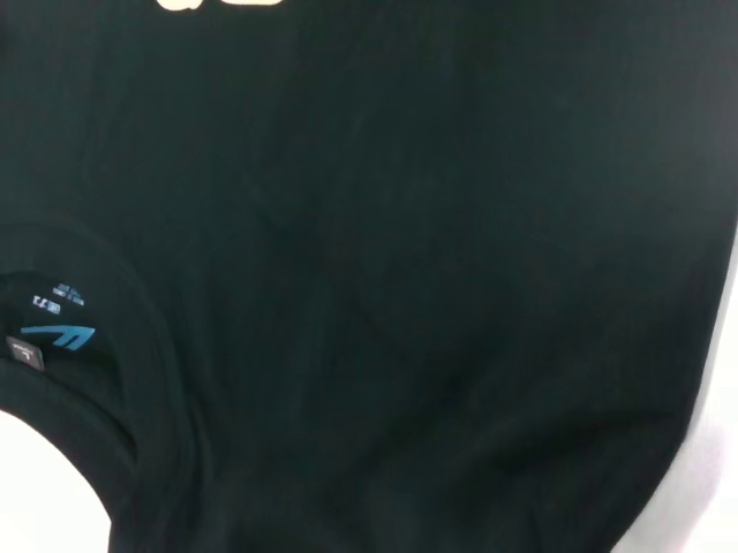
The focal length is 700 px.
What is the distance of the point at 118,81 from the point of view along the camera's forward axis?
29.2cm

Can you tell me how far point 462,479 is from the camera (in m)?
0.215

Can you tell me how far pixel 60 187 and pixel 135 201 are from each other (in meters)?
0.046

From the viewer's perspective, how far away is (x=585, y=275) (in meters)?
0.198

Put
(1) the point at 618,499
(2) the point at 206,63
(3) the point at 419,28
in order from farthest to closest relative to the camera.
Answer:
(2) the point at 206,63 > (3) the point at 419,28 > (1) the point at 618,499

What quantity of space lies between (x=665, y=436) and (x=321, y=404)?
10.9 centimetres

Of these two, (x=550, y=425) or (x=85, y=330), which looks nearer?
(x=550, y=425)

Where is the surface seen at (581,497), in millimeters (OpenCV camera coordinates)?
(58, 62, 198)

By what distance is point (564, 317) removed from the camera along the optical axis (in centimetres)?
20.1

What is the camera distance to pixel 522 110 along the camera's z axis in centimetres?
20.8

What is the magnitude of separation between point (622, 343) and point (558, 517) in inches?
2.09

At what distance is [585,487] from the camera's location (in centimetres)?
19.8

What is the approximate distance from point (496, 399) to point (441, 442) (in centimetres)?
2.3

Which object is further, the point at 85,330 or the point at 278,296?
the point at 85,330

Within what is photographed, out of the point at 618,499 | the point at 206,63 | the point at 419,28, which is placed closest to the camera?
the point at 618,499

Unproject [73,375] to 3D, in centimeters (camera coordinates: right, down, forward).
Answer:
(-12.7, 4.1, 29.6)

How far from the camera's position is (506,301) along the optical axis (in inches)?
8.23

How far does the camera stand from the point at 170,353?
272 millimetres

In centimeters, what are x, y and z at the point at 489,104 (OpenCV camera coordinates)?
(3.4, -5.3, 21.3)

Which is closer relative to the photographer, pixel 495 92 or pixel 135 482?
pixel 495 92

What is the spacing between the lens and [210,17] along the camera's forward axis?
269 millimetres

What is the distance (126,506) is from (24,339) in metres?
0.093

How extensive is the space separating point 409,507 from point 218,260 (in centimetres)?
11.3
